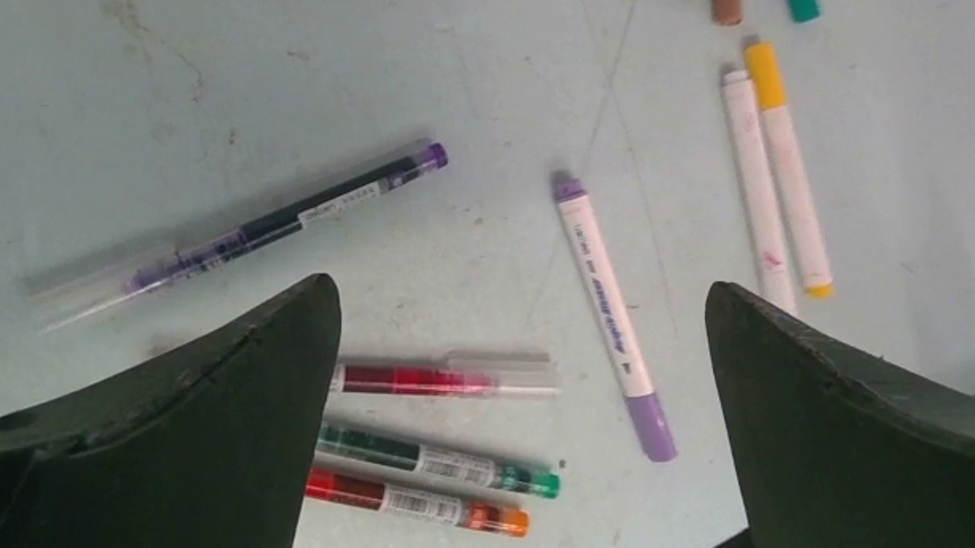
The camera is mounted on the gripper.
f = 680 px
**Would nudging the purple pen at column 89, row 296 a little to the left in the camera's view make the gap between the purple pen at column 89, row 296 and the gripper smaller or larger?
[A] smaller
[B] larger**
B

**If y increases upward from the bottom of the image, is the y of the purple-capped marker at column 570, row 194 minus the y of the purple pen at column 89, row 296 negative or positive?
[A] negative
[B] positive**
B

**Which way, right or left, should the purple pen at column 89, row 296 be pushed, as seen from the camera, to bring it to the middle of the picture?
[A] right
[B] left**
A

